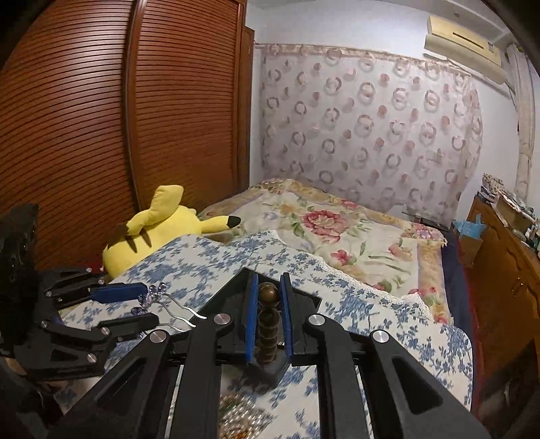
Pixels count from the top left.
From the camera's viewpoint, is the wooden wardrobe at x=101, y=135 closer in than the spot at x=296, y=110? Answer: Yes.
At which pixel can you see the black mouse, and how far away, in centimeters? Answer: I don't see a black mouse.
